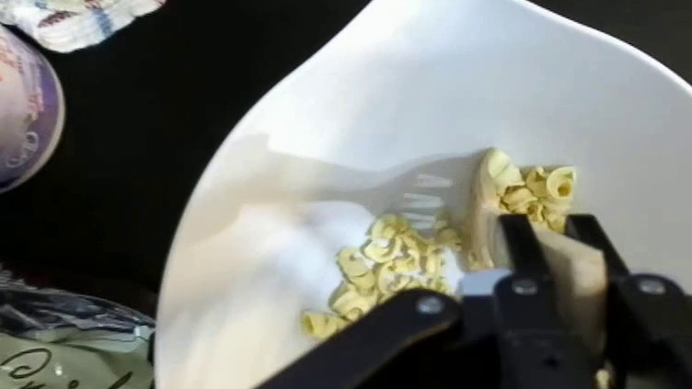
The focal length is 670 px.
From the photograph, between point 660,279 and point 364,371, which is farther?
point 660,279

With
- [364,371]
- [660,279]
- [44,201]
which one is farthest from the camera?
[44,201]

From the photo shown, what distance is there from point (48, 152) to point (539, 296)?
1.333 ft

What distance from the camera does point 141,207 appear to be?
1.495 ft

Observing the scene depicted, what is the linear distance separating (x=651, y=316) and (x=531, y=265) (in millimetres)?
28

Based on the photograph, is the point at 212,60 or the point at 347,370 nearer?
the point at 347,370

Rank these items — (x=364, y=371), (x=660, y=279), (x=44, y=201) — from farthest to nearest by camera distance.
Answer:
(x=44, y=201) → (x=660, y=279) → (x=364, y=371)

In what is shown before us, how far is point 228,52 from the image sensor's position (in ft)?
1.546

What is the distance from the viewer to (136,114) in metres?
0.466

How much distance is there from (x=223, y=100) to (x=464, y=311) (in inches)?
14.37

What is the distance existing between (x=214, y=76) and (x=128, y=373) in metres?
0.196

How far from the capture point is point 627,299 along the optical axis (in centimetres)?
11.9

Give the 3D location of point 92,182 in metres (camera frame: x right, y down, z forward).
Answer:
(-0.161, -0.008, 0.459)

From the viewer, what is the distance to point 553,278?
14.2 cm

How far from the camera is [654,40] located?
46.6cm

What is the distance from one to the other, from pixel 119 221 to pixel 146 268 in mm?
35

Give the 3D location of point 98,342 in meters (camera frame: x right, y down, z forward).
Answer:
(-0.141, 0.086, 0.410)

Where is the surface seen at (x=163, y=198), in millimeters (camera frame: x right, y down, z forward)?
(-117, 2, 456)

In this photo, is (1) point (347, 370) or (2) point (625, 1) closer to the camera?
(1) point (347, 370)

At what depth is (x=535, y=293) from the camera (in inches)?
4.81

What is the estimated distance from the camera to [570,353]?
3.81 inches

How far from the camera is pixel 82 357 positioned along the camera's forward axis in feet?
1.325

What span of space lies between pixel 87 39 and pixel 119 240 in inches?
5.40
